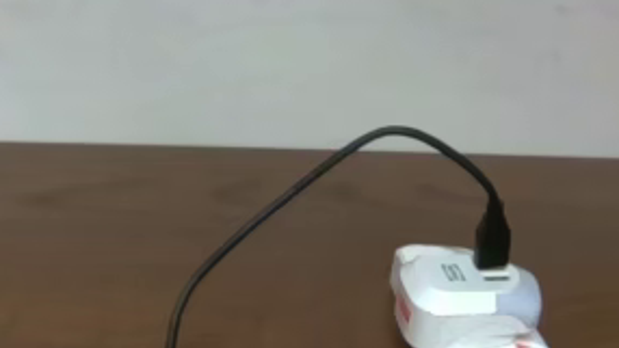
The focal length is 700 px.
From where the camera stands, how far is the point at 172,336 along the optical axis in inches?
14.03

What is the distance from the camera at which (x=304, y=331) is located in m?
0.393

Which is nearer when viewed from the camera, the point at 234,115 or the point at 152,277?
the point at 152,277

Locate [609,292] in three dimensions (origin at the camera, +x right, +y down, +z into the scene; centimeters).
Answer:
(19.4, 7.8, 45.5)

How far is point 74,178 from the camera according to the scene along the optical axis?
545mm

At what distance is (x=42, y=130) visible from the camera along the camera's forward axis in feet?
1.973

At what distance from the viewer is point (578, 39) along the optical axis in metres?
0.623

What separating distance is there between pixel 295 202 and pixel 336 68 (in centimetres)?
13.7

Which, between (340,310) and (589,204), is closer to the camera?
(340,310)

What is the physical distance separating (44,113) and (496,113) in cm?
39.4

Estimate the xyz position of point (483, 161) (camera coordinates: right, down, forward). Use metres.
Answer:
(0.155, -0.010, 0.637)

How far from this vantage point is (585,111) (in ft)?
2.135

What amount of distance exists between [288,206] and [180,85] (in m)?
0.153

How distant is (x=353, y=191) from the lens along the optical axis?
0.561m

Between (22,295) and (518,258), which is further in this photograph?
(518,258)

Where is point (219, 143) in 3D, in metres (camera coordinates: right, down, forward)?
(-0.080, -0.025, 0.624)

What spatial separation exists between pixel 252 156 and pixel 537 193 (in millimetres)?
239

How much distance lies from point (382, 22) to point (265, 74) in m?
0.105

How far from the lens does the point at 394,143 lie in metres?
0.640

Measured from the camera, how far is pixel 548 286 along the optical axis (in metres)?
0.457

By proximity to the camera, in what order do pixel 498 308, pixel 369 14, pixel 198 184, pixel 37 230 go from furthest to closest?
pixel 369 14 > pixel 198 184 > pixel 37 230 > pixel 498 308

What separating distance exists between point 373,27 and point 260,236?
0.216 m

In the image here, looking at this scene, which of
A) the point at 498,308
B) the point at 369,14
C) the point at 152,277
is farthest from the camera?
the point at 369,14
